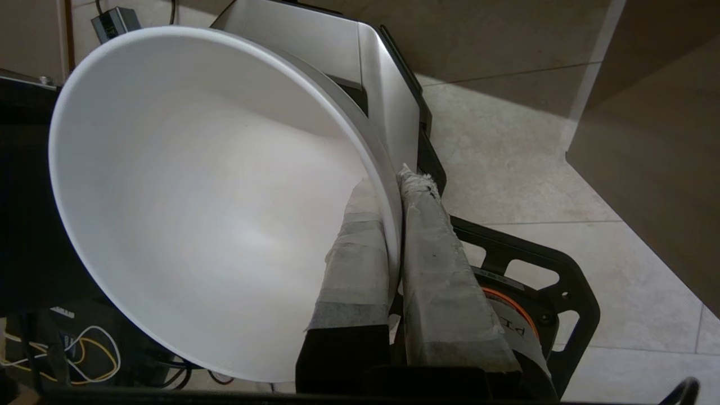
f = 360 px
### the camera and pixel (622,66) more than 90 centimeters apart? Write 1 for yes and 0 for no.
0

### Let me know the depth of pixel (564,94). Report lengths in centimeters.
73.1 centimeters

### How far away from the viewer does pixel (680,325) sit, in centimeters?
82.6 centimeters

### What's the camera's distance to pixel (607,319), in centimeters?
86.5 centimeters

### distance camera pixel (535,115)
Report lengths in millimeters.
760 millimeters

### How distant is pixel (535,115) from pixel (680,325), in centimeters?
59.6 centimeters

